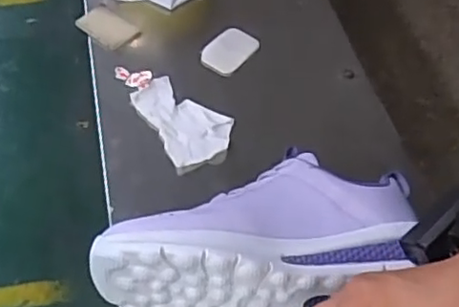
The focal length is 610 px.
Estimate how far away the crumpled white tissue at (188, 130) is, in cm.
54.8
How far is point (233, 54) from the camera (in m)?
0.613
